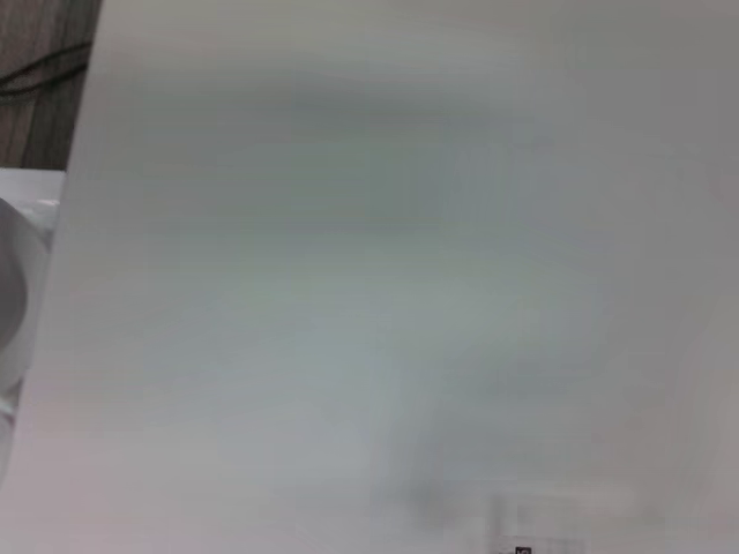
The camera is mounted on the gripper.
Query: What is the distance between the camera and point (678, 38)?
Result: Roughly 0.296 m.
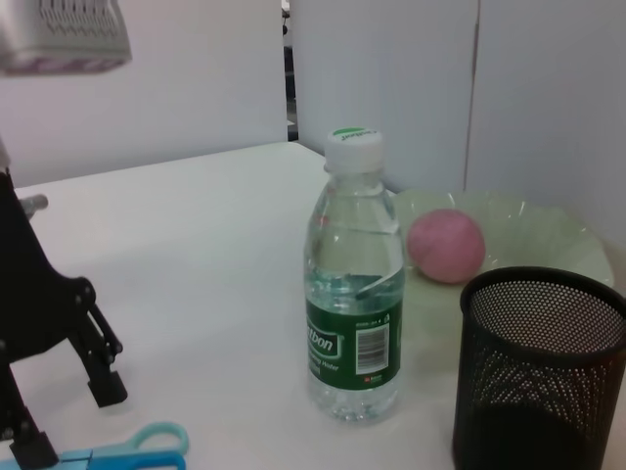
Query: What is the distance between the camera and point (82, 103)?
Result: Roughly 0.806 m.
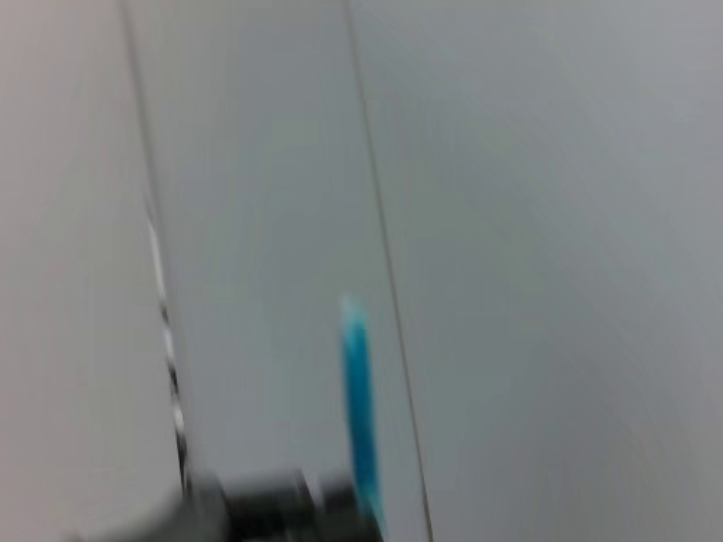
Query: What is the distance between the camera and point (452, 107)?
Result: Roughly 0.583 m.
